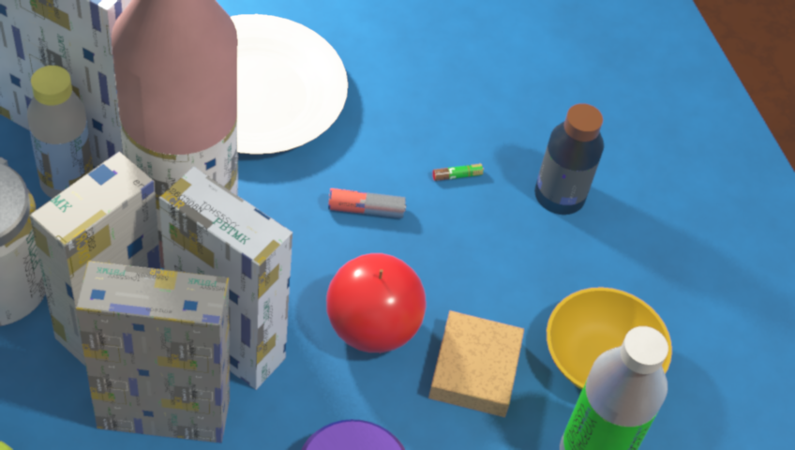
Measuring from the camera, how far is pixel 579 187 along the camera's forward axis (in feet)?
3.804

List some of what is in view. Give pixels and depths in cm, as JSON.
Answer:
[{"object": "bottle", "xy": [58, 131], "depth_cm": 107.6}]

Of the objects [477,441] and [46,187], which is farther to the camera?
[46,187]

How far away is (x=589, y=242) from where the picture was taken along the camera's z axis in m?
1.176

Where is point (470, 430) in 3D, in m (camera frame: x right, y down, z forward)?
(0.057, 0.160, 1.059)

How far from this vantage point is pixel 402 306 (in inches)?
41.06

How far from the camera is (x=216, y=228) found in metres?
0.933

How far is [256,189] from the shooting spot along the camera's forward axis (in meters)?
1.174

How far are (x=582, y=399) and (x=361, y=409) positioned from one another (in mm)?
180

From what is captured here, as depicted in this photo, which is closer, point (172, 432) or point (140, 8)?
point (140, 8)

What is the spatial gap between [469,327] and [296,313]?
0.141 m

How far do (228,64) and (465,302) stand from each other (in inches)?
12.07

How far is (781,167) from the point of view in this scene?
1247mm

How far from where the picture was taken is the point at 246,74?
1244 millimetres

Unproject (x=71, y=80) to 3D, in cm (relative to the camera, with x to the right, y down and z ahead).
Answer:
(-26.1, -11.6, 109.0)

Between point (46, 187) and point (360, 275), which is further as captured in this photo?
point (46, 187)

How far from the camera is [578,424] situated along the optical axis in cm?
100.0

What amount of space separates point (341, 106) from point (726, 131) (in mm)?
361
